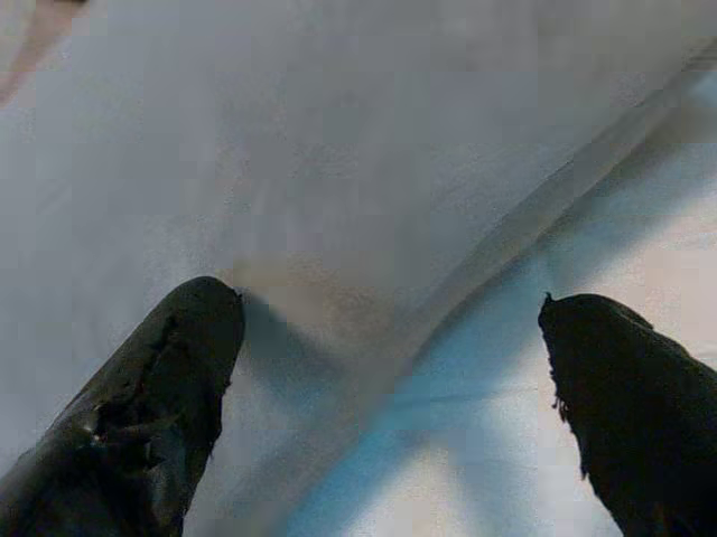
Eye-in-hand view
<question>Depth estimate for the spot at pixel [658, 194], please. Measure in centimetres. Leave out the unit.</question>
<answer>21.2</answer>
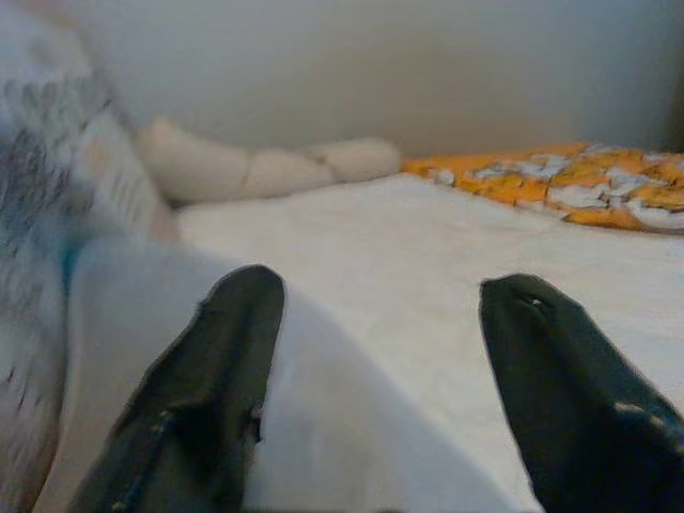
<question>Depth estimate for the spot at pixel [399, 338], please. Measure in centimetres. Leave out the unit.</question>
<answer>53.7</answer>
